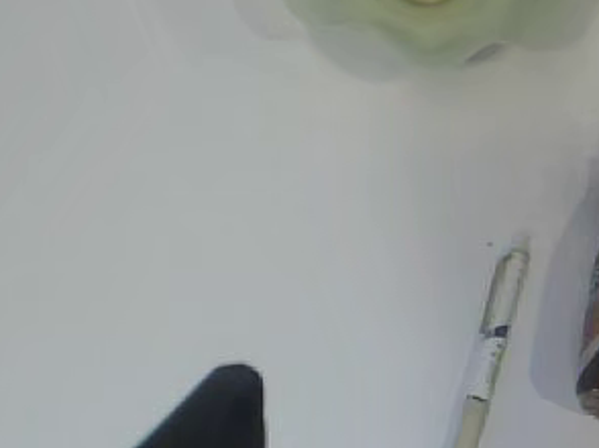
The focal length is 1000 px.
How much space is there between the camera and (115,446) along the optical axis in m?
0.514

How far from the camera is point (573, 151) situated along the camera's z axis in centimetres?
55.6

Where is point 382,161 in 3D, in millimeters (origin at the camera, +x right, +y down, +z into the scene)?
(46, -35, 560)

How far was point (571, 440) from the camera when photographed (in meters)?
0.499

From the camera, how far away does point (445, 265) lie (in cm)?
53.6

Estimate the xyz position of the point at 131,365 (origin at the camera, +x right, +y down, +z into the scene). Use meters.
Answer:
(-0.083, 0.071, 0.528)

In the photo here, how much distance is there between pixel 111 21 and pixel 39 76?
2.03 inches

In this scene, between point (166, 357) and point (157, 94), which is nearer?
point (166, 357)

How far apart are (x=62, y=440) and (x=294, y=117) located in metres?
0.207

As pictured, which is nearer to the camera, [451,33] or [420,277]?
[420,277]

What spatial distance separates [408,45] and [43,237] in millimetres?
227

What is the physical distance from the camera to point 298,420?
0.512 metres

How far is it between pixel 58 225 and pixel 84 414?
4.06 inches

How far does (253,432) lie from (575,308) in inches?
17.16

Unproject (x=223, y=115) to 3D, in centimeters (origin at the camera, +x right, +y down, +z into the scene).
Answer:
(-4.3, -6.2, 57.6)

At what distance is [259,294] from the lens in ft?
1.760

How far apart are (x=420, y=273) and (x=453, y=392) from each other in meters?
0.065

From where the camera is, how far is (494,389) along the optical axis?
0.507 meters

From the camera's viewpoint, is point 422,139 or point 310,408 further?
point 422,139

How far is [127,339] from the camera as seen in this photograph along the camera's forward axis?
0.533 metres

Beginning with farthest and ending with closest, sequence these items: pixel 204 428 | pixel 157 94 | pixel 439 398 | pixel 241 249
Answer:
pixel 157 94
pixel 241 249
pixel 439 398
pixel 204 428

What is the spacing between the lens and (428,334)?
0.523 metres

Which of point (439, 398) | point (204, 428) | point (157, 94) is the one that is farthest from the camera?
point (157, 94)
